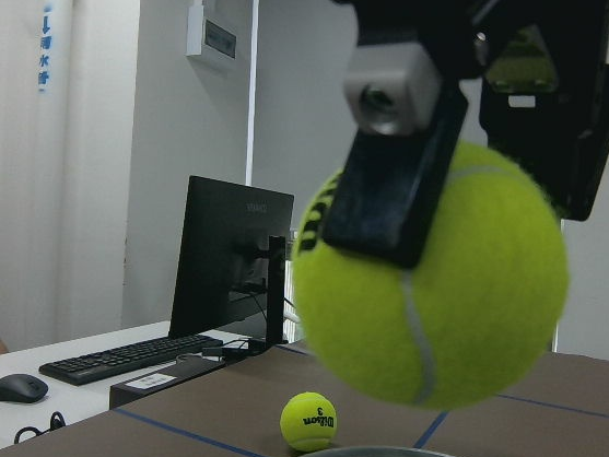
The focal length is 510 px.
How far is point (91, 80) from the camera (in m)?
2.244
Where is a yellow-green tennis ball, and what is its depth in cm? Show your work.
Position in the image: (438, 335)
Edge pixels: (301, 317), (564, 247)
Span in the image = sqrt((564 - 301)^2 + (317 - 247)^2) = 272 px
Physical span: about 6.4 cm
Depth = focal length * physical span / span in the image = 510 * 6.4 / 272 = 12.0 cm
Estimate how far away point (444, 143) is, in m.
0.107
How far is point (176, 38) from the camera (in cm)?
237.1
